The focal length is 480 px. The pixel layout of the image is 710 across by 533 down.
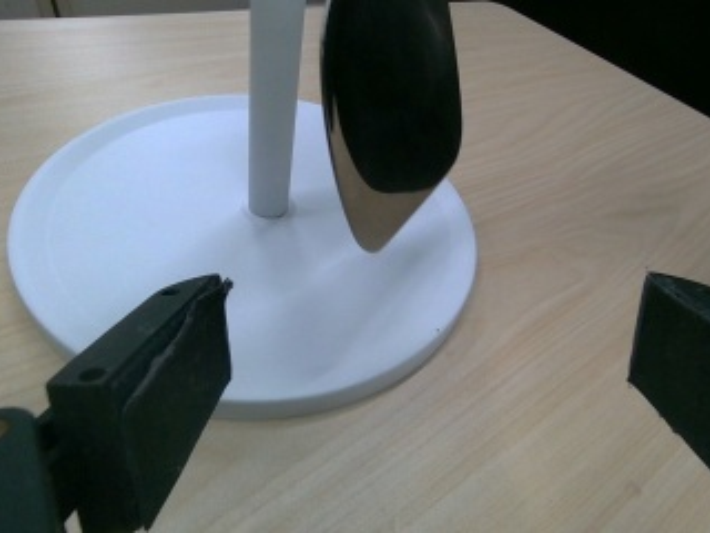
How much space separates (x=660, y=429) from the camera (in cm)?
19.4

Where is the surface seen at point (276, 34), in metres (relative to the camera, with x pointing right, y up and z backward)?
(-0.028, 0.082, -0.172)

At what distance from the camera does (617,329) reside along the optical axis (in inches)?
9.07

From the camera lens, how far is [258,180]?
0.217m

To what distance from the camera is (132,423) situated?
2.60 inches

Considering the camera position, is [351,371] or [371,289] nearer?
[351,371]

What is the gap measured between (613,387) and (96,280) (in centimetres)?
22.0

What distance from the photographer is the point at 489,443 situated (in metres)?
0.180

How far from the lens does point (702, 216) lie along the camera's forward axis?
316 millimetres

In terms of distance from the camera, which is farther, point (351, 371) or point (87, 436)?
point (351, 371)

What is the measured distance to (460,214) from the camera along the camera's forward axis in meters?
0.256

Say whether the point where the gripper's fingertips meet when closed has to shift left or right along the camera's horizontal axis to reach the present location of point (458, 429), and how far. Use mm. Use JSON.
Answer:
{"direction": "right", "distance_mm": 23}

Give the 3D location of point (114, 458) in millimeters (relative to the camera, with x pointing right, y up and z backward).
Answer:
(-32, -25, -65)

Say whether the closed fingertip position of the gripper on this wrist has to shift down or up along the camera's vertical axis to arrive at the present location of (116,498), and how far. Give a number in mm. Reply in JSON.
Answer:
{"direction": "down", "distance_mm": 24}

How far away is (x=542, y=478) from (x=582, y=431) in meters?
0.029

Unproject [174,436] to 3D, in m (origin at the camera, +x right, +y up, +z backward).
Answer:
(-0.028, -0.026, -0.076)

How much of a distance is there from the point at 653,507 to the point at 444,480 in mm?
80

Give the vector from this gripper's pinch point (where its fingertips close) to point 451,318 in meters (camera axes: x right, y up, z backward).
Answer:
(0.025, -0.015, -0.093)

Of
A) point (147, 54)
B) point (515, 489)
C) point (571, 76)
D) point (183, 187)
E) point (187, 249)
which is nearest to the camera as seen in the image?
point (515, 489)

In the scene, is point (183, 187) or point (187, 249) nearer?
point (187, 249)

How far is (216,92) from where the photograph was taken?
32.5cm

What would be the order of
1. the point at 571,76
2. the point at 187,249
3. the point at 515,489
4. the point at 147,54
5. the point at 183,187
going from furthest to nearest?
the point at 571,76 → the point at 147,54 → the point at 183,187 → the point at 187,249 → the point at 515,489

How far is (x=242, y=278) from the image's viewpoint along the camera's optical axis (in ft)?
0.672

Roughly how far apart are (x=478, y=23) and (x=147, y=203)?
43.0cm

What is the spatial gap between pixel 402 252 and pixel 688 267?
0.181 meters

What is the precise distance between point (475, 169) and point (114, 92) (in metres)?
0.232

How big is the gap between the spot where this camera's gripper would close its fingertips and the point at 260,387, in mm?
84
